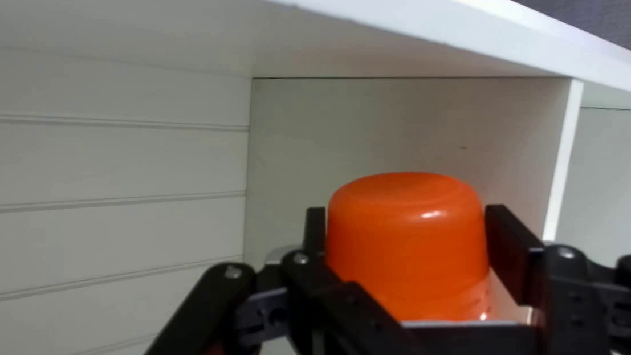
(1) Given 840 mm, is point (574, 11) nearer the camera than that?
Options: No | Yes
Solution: No
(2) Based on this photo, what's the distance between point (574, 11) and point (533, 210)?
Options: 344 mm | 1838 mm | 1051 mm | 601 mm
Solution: 1838 mm
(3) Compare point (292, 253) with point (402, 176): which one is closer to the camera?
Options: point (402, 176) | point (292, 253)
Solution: point (292, 253)
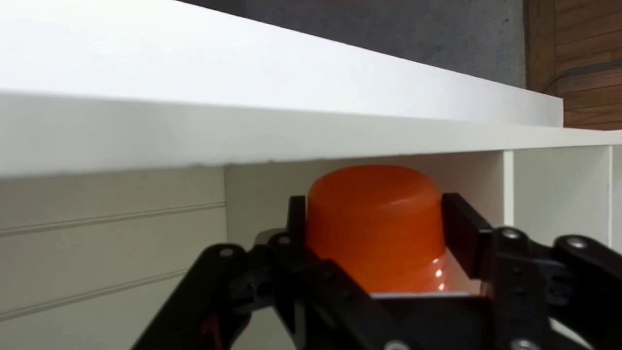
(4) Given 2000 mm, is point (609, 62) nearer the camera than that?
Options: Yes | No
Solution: Yes
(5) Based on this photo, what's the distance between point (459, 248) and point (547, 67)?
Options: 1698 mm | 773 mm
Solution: 1698 mm
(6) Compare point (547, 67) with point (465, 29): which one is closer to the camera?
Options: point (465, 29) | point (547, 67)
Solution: point (547, 67)
